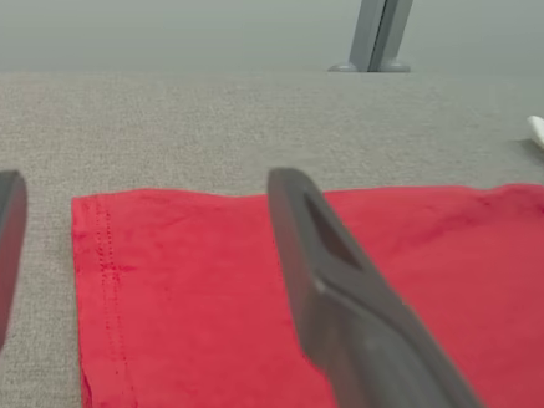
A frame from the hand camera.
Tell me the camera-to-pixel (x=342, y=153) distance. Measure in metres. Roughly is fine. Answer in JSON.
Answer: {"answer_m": 0.37}
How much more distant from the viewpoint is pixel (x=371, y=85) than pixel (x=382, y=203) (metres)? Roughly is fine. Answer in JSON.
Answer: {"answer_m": 0.15}
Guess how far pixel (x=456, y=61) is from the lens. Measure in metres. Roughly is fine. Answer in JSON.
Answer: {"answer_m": 0.83}
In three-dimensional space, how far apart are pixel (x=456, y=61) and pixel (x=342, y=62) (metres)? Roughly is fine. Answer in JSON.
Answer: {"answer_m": 0.15}
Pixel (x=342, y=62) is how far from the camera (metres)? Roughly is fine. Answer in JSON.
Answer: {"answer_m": 0.79}
